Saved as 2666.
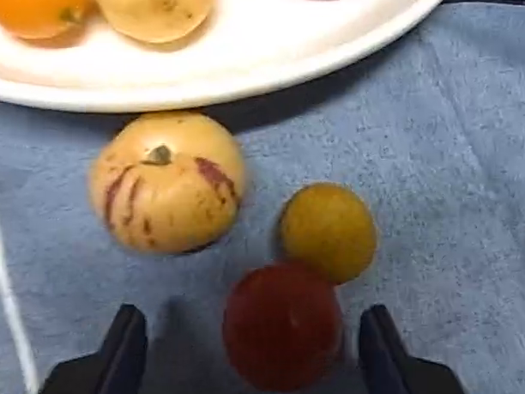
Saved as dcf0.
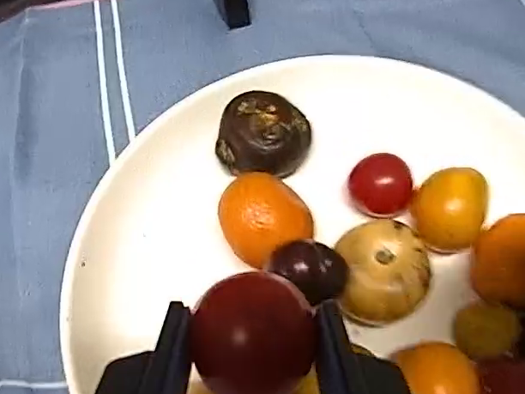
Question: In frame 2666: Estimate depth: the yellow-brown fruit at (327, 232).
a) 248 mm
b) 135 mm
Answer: b

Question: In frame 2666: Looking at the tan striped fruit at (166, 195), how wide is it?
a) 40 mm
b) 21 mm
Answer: a

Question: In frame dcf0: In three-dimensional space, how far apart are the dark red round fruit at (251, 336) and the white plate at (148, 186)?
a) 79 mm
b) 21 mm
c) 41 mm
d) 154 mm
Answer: d

